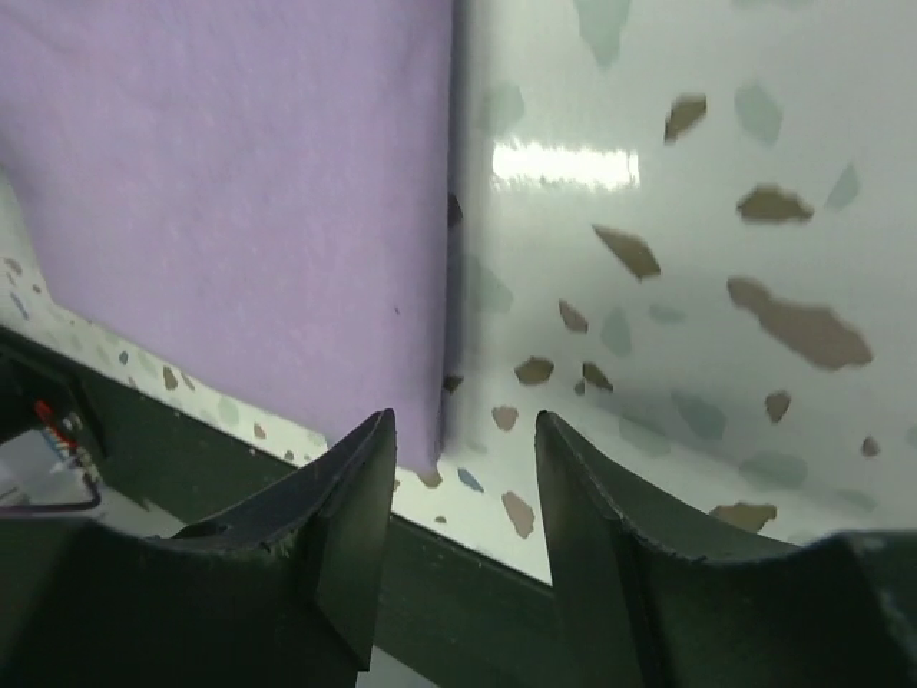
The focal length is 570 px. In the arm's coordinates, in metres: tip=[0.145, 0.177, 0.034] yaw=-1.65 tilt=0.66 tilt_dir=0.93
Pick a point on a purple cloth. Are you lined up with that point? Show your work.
Purple cloth: pixel (224, 165)
Spot straight below the gripper: (515, 374)
Offset right in the picture ≈ -0.095 m
Offset up in the picture ≈ 0.054 m
Picture right, in the arm's axes = (cos(yaw), sin(yaw)) = (cos(-1.65), sin(-1.65)) = (-0.079, -0.997)
Picture up, in the arm's axes = (-sin(yaw), cos(yaw)) = (0.997, -0.079)
Move = offset right * picture right + offset up * picture up = -0.095 * (-0.079, -0.997) + 0.054 * (0.997, -0.079) = (0.061, 0.090) m
Target = tip + move = (0.145, 0.177) + (0.061, 0.090) = (0.206, 0.267) m
Distance to move = sqrt(0.061^2 + 0.090^2) = 0.109 m
Lined up (within 0.02 m)? 0.109 >= 0.02, so no
